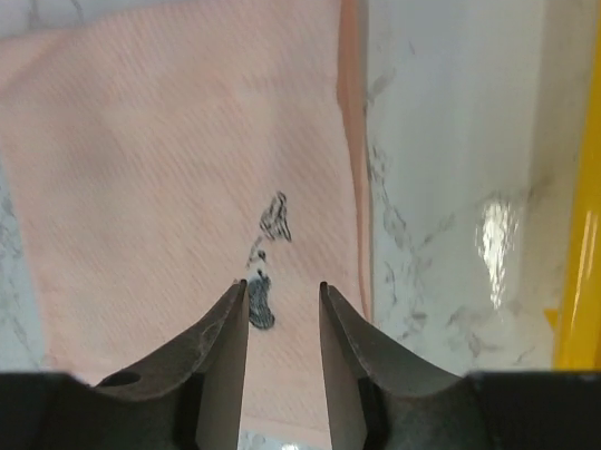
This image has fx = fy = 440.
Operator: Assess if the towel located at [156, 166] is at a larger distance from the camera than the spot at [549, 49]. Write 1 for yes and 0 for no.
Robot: 1
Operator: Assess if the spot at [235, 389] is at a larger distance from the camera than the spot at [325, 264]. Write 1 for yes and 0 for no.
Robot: 0
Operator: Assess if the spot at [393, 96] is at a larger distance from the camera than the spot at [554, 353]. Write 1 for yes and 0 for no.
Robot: 1
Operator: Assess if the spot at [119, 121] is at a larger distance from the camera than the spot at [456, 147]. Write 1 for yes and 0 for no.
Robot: 1
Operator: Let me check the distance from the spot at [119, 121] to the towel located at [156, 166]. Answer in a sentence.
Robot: That's roughly 3.9 centimetres.
